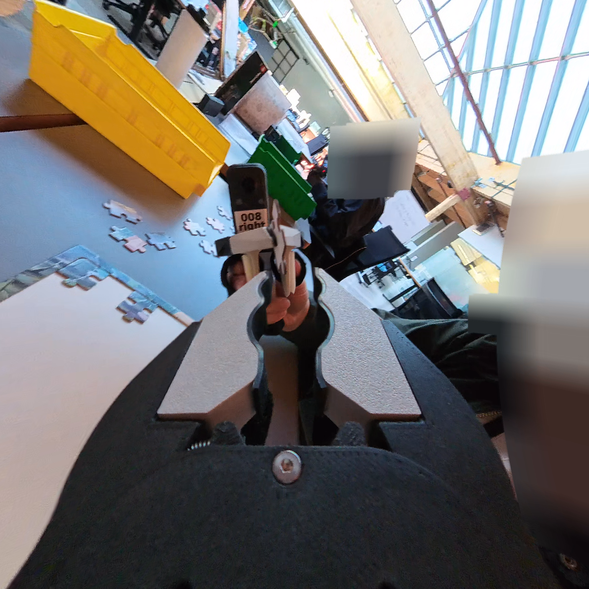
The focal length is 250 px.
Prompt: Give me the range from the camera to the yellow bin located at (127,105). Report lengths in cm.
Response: The yellow bin located at (127,105) has a depth from the camera of 39.8 cm.

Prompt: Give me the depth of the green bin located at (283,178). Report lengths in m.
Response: From the lens, the green bin located at (283,178) is about 0.855 m away.

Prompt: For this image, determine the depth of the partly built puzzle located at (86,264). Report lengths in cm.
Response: The partly built puzzle located at (86,264) sits 27.4 cm from the camera.

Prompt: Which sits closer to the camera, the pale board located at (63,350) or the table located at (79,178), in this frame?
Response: Of the pale board located at (63,350) and the table located at (79,178), nearest the camera position is the pale board.

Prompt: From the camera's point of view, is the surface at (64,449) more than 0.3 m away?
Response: no

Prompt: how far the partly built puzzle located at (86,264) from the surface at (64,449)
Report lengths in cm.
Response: The distance from the partly built puzzle located at (86,264) to the surface at (64,449) is 18.4 cm.

